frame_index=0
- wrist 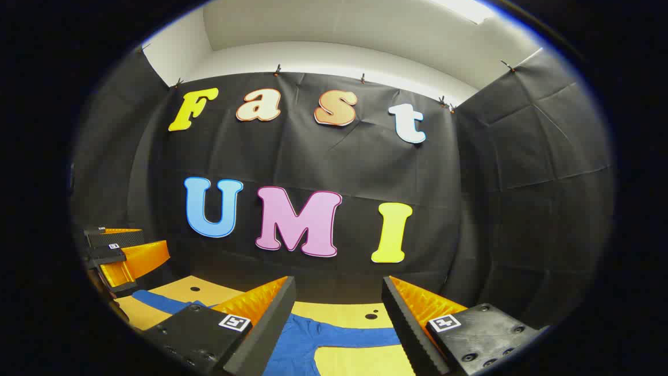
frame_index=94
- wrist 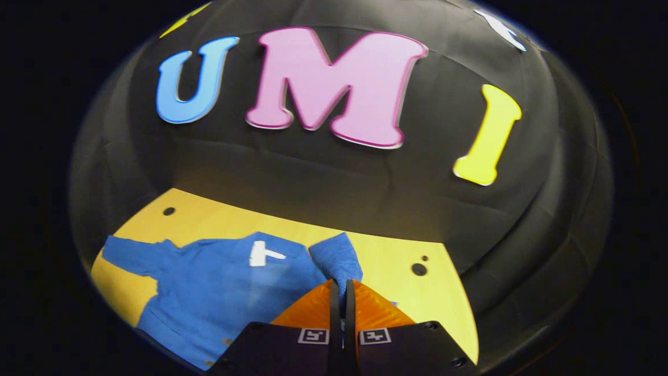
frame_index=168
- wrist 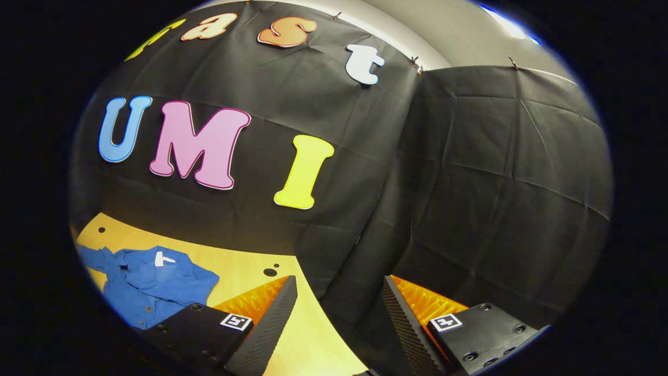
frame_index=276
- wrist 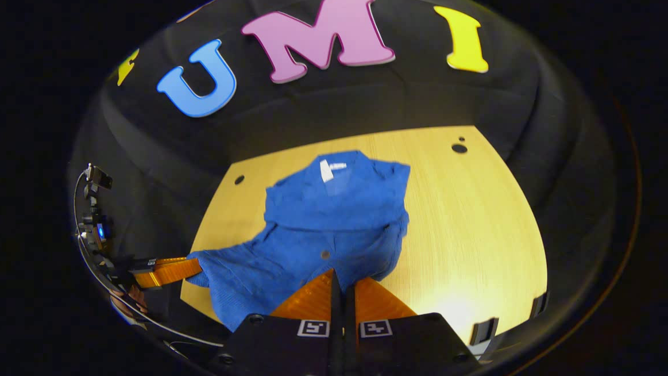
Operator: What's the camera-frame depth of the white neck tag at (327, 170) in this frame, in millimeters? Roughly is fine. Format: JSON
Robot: {"answer_mm": 596}
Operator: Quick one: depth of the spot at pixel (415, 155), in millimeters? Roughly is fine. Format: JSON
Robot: {"answer_mm": 558}
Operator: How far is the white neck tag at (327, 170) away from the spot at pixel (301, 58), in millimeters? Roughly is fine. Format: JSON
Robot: {"answer_mm": 404}
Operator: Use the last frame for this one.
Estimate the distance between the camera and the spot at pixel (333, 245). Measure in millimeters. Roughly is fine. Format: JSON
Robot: {"answer_mm": 396}
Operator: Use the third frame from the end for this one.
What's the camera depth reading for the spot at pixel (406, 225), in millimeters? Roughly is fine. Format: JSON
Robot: {"answer_mm": 548}
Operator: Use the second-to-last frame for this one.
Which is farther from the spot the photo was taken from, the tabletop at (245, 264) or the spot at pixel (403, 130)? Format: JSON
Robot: {"answer": "spot at pixel (403, 130)"}
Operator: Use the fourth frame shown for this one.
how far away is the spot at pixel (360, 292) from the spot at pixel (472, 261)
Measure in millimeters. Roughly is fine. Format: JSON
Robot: {"answer_mm": 349}
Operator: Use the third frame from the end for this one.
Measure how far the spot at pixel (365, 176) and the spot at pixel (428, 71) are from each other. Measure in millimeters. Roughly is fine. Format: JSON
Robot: {"answer_mm": 328}
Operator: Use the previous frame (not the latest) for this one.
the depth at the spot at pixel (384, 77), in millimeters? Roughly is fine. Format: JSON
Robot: {"answer_mm": 803}
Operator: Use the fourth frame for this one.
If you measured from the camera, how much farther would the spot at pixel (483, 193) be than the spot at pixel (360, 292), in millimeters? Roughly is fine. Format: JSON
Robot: {"answer_mm": 286}
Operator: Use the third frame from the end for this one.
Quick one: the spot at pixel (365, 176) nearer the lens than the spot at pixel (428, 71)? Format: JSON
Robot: {"answer": false}
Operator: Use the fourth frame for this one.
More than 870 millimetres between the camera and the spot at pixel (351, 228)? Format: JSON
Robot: {"answer": false}
